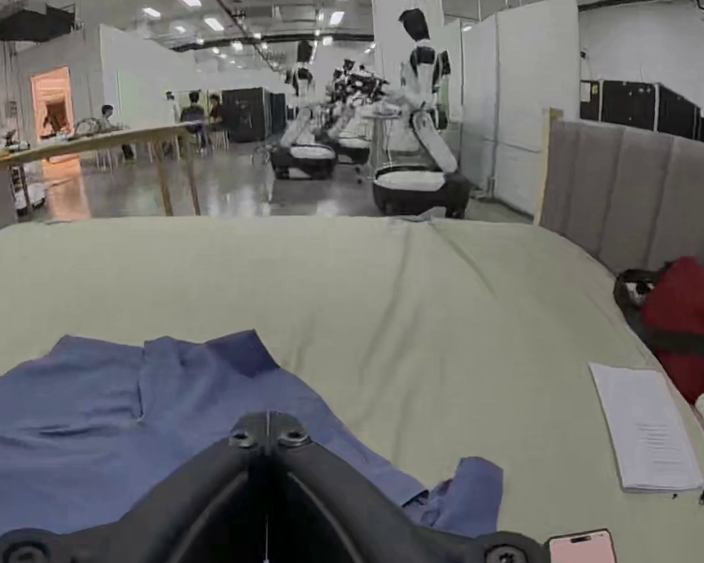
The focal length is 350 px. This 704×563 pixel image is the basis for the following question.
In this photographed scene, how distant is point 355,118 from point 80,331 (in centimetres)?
485.3

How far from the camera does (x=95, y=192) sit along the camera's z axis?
3.640 m

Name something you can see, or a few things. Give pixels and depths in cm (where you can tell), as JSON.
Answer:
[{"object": "red bag", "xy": [695, 331]}, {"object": "grey headboard", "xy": [702, 205]}, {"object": "crumpled sleeve", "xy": [467, 494], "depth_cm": 26.4}, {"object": "shirt", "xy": [74, 436], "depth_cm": 26.3}]

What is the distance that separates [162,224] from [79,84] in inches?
272.47

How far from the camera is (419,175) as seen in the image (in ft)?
7.885

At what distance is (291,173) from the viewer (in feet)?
11.874

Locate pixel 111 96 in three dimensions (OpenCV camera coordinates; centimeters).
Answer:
(-448.4, -366.9, 499.2)

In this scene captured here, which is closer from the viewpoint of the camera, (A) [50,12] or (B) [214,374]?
(B) [214,374]

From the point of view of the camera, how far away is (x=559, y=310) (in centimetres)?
58.6

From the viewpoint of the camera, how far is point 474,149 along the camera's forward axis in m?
3.397

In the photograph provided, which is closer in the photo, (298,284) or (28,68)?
(298,284)

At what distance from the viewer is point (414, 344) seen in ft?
1.601

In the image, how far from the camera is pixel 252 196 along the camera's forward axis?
10.340 ft

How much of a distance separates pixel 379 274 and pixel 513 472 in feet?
1.461

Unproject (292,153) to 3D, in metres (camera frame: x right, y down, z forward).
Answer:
(-0.587, -1.351, 3.493)

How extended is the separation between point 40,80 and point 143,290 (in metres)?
8.179

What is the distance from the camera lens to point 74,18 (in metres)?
4.021

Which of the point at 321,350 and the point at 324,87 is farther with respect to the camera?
the point at 324,87
